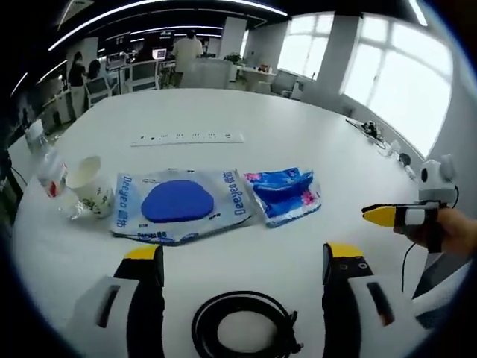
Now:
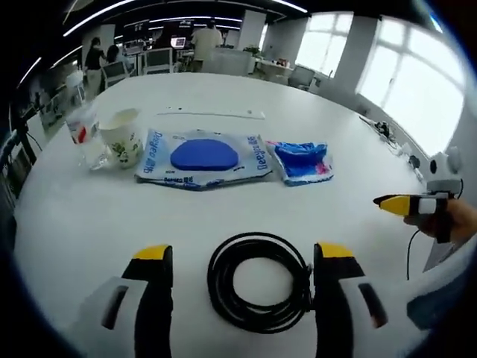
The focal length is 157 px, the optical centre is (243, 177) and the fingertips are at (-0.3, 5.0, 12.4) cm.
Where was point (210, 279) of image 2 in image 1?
[195, 337]
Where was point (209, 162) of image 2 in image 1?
[182, 211]
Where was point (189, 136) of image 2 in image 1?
[161, 177]
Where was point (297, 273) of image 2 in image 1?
[279, 322]
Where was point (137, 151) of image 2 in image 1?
[108, 202]
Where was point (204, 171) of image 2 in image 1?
[178, 223]
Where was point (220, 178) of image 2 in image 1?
[194, 232]
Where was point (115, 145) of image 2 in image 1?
[84, 200]
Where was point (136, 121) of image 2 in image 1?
[99, 173]
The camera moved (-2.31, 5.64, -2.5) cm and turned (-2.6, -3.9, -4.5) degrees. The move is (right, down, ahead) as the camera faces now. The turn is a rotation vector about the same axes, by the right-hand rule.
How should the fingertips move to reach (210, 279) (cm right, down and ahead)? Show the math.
In image 1: (195, 337)
Lens distortion: too large to triangulate
Estimated depth ≈ 12.9 cm
Right of the camera ≈ -3.3 cm
Down from the camera ≈ 10.1 cm
From the fingertips = (right, down, depth) - fingertips = (-3.3, 10.1, 12.9) - (-0.3, 5.0, 12.4) = (-3.0, 5.1, 0.5) cm
Would closing now pinch that exact spot? no
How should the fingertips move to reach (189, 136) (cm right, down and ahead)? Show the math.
In image 1: (161, 177)
Lens distortion: too large to triangulate
Estimated depth ≈ 27.8 cm
Right of the camera ≈ -10.1 cm
Down from the camera ≈ -7.8 cm
From the fingertips = (right, down, depth) - fingertips = (-10.1, -7.8, 27.8) - (-0.3, 5.0, 12.4) = (-9.8, -12.8, 15.4) cm
Would closing now pinch that exact spot? no
